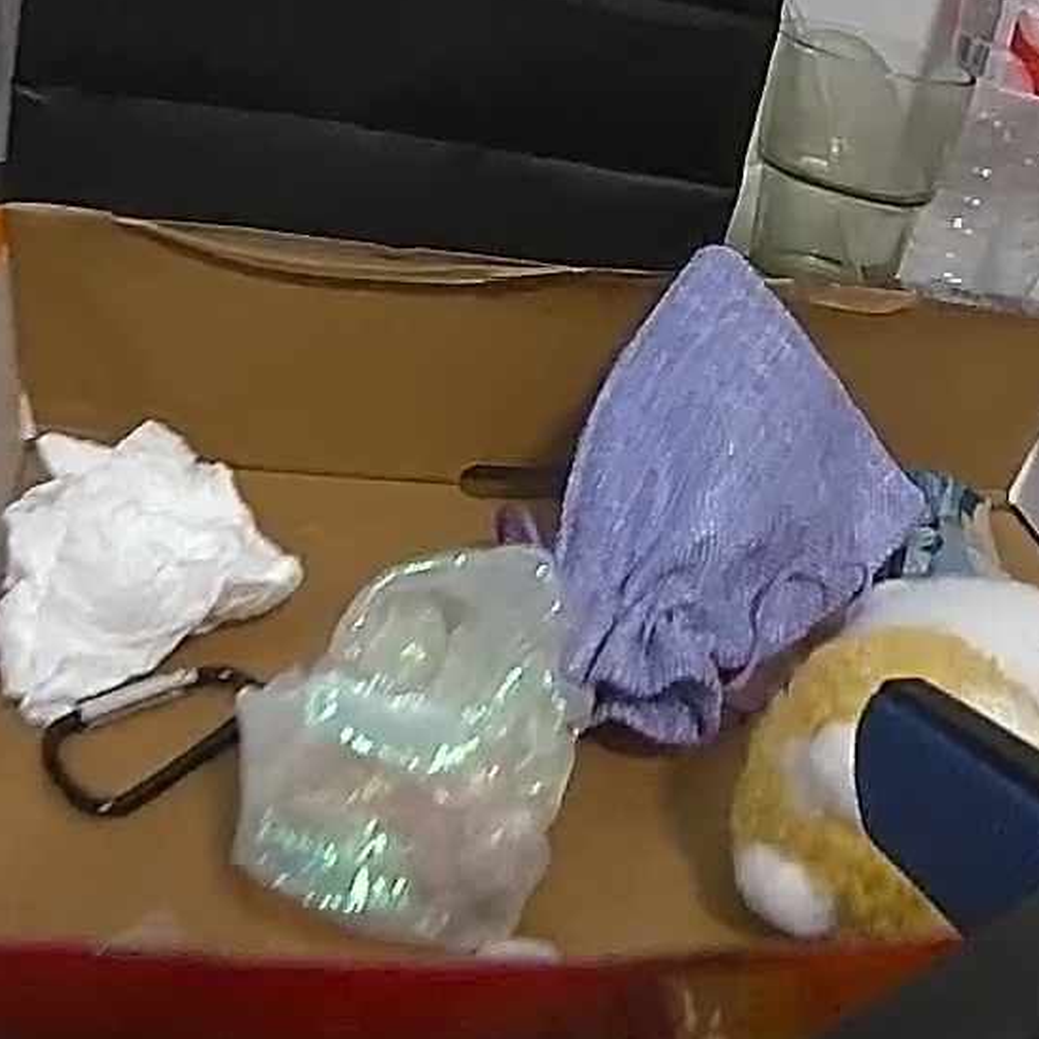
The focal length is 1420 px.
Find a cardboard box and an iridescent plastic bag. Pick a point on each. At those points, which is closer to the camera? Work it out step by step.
Cardboard box: at (378, 397), depth ≈ 38.5 cm
Iridescent plastic bag: at (399, 791), depth ≈ 22.6 cm
Comparison: 22.6 < 38.5
Closer: iridescent plastic bag
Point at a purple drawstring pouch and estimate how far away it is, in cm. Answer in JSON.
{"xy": [736, 499], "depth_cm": 32.2}
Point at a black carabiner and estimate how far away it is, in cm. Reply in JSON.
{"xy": [93, 713], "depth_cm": 28.6}
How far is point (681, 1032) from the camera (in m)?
0.17
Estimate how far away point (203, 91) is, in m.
0.47
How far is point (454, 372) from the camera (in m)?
0.39
